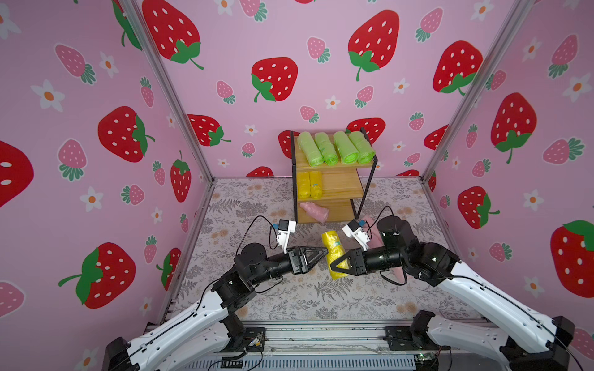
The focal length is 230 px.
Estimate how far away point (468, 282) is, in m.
0.45
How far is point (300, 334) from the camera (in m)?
0.77
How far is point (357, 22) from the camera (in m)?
0.75
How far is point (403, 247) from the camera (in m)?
0.51
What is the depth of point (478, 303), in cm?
44.1
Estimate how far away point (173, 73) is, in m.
0.83
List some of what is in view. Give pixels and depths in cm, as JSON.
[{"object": "green roll", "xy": [349, 155], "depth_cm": 78.3}, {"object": "green roll", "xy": [365, 152], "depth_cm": 77.2}]
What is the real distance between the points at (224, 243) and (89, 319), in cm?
46.9
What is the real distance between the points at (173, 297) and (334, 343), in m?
0.62
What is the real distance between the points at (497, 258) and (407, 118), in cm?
65.0
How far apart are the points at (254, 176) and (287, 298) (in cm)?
68.1
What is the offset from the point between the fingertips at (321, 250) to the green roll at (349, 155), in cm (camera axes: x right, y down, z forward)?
10.7, -29.8, 14.9
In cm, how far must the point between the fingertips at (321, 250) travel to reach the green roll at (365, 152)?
37.0
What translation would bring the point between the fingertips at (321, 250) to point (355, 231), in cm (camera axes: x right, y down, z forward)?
8.9, -5.7, -1.7
